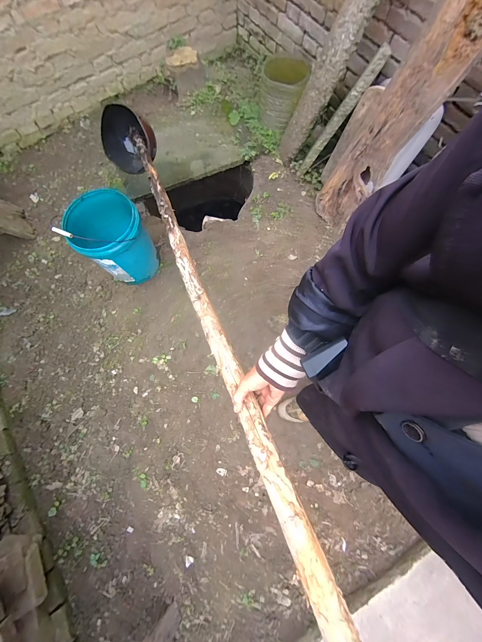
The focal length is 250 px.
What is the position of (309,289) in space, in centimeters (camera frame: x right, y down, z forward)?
(9.0, -4.1, 33.2)

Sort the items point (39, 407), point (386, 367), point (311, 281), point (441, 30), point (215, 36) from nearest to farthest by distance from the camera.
point (386, 367), point (311, 281), point (441, 30), point (39, 407), point (215, 36)

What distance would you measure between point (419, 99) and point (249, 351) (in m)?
1.128

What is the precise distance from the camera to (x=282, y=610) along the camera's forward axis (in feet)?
2.804

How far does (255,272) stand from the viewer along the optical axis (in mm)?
1294

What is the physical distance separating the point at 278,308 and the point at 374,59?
105.4cm

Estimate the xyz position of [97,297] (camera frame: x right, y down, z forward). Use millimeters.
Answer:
(-723, -119, 1288)

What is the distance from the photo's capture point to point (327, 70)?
3.675ft

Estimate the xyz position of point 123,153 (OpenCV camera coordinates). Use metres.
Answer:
(-0.479, -0.686, 1.041)

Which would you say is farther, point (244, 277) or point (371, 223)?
point (244, 277)

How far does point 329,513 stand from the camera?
94.1 centimetres

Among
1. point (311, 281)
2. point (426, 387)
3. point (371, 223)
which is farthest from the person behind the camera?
point (311, 281)

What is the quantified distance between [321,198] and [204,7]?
1235mm

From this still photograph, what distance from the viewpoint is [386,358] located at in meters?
0.189

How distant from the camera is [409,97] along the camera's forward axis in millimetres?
909

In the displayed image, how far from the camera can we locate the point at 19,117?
1.357m

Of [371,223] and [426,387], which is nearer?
[426,387]

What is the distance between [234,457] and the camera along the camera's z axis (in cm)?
104.1

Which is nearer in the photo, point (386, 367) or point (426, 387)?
point (426, 387)

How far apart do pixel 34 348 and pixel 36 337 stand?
51mm

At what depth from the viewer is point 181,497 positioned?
1.001 meters

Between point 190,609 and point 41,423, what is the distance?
88.3cm

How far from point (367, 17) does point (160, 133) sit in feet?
3.512
